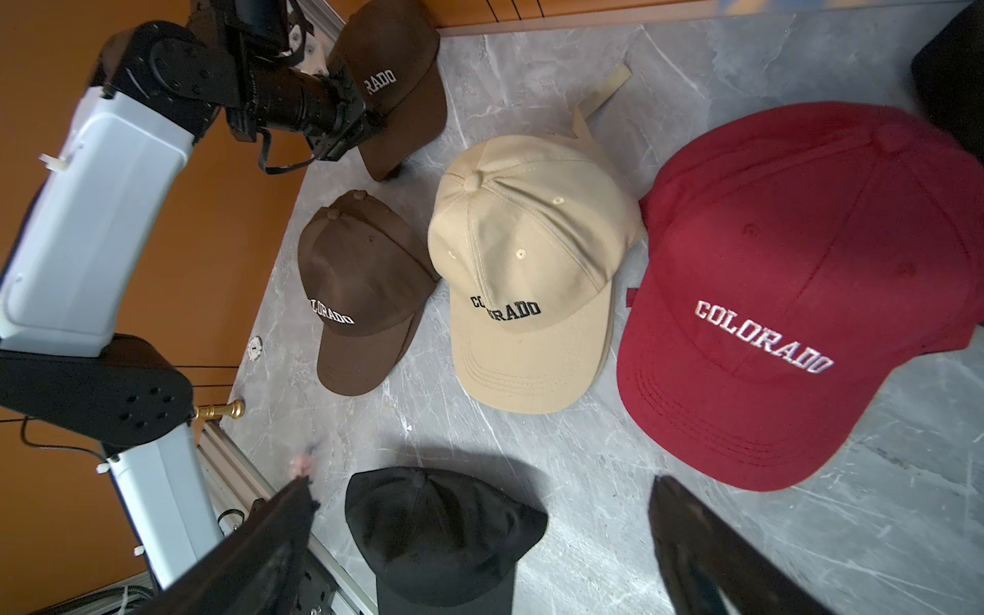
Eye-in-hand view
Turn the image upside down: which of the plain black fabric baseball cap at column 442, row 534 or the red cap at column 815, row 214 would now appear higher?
the plain black fabric baseball cap
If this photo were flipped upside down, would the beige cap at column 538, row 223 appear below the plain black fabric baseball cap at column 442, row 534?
yes
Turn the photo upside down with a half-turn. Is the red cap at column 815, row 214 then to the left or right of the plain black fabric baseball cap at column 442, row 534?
left
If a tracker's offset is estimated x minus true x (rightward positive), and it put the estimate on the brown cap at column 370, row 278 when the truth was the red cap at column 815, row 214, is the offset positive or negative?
negative
